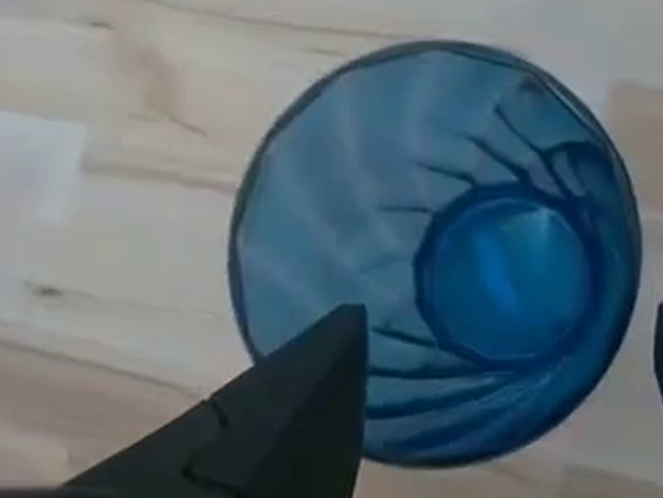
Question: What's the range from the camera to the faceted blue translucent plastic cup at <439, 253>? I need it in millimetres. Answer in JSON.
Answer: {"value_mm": 158}

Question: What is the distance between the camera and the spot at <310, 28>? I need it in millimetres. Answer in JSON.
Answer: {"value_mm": 299}

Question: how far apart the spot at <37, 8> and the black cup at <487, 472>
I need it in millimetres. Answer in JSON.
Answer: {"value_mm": null}

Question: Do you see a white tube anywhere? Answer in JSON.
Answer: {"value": false}

